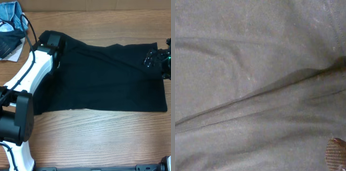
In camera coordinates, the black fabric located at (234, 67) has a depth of 0.241 meters.
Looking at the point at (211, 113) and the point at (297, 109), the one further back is the point at (211, 113).
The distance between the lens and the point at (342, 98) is 0.211 meters.
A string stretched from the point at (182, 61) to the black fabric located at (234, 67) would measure 0.090 meters.
